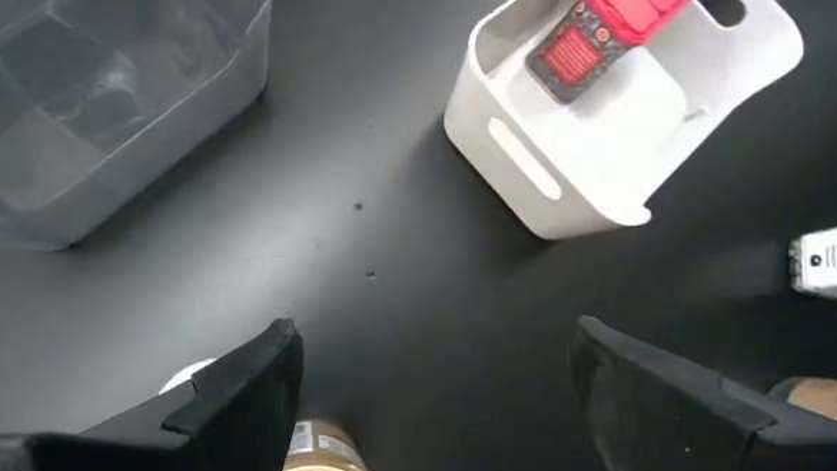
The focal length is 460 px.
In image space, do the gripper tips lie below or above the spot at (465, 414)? The gripper tips appear above the spot at (465, 414) in the image.
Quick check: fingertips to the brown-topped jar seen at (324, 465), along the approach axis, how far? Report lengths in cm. About 3.8 centimetres along the axis.
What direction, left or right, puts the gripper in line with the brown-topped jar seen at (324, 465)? left
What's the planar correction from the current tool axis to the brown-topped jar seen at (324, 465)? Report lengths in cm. Shift 3.5 centimetres to the left and 7.4 centimetres down.
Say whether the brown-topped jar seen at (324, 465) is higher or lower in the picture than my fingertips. In the picture, the brown-topped jar seen at (324, 465) appears lower than the fingertips.
